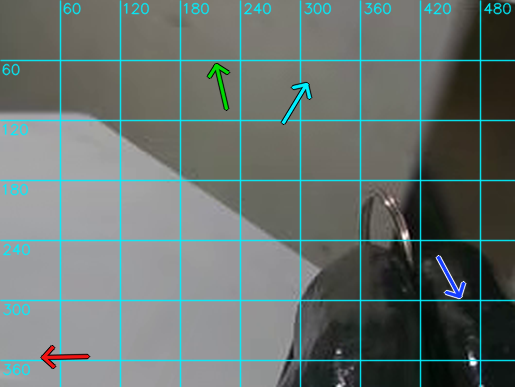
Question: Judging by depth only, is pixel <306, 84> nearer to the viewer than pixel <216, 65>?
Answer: yes

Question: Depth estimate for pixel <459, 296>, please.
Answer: 7.7 cm

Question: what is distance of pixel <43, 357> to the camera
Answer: 44.5 cm

